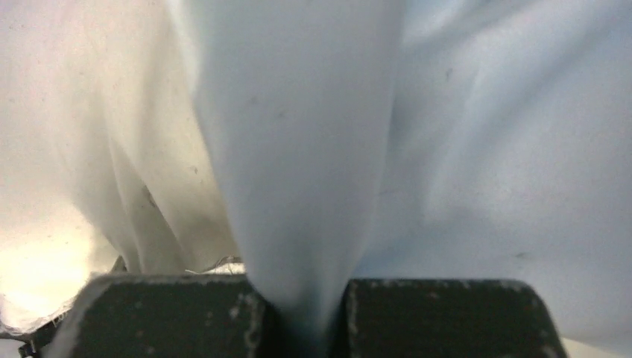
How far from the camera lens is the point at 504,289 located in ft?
0.11

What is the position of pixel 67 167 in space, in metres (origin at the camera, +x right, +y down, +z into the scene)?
(-0.161, -0.008, 0.203)

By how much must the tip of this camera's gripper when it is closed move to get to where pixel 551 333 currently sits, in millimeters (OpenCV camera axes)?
(23, -3, -118)

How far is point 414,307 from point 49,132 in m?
0.25

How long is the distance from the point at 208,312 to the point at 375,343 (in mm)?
17

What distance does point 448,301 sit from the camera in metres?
0.03

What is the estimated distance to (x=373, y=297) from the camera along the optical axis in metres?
0.03

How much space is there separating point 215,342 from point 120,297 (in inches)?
0.46

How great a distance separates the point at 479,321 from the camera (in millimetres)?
31

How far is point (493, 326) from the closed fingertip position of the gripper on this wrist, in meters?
0.12

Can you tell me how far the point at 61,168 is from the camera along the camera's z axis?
20.3 centimetres

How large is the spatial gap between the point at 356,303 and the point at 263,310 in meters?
0.01

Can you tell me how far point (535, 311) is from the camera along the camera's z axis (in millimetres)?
32

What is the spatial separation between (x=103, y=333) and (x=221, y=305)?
0.038 ft

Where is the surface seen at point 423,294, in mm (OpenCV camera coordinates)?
(11, 12, 33)

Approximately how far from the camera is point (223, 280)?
0.04m

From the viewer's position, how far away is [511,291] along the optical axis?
0.109 feet

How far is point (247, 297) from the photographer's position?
0.109 ft

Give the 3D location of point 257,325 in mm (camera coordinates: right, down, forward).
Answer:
(-7, 16, 34)
